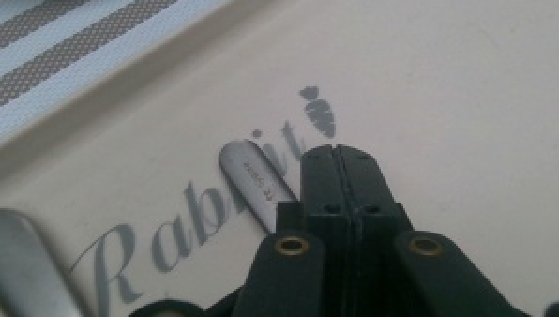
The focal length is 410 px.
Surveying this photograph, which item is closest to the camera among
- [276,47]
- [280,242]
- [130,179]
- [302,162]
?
[280,242]

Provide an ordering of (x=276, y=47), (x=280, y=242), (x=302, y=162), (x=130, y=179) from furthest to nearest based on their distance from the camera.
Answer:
(x=276, y=47), (x=130, y=179), (x=302, y=162), (x=280, y=242)

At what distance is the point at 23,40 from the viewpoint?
146mm

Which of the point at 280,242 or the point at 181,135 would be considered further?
the point at 181,135

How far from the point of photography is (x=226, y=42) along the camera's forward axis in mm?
142

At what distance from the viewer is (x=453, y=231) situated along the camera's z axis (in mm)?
113

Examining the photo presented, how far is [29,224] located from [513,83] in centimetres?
15.5

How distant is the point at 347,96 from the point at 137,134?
6.8 centimetres

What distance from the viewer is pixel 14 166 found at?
116 millimetres

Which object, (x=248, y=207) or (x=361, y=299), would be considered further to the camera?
(x=248, y=207)

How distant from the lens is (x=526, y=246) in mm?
111

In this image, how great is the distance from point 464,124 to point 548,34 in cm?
5.6

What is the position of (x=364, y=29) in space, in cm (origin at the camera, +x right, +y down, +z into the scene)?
(3.1, -4.7, 14.7)

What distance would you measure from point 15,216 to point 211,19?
83mm

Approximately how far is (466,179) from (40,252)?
120mm

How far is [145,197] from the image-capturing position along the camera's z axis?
4.62 inches

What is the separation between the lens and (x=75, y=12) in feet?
0.500

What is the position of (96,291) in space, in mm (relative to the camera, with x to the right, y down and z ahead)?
(-47, 34, 106)

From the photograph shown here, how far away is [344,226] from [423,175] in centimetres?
5.4

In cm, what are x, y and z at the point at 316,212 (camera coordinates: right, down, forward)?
(0.7, 1.0, 7.8)

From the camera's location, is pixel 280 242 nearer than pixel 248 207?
Yes

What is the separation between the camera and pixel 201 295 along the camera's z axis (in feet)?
0.346

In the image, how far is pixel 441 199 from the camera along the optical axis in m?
0.117
